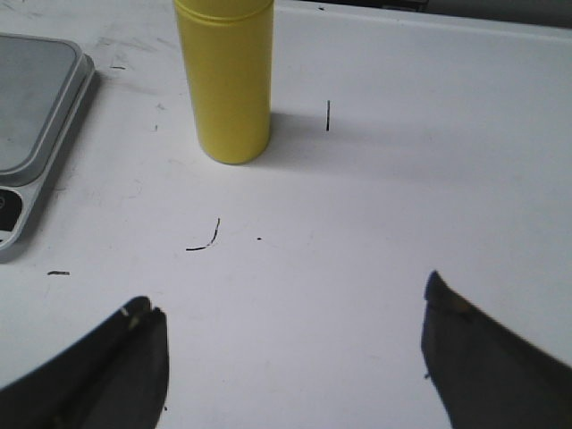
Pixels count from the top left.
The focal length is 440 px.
Is the cup near x=225, y=33 left or right of the gripper, and by how much?
left: 1.5 in
how far do I still have to push forward to be even with the cup near x=225, y=33
~7.3 in
From the hand camera, give the cup near x=225, y=33's vertical offset from the gripper centerline.
up: 2.9 in
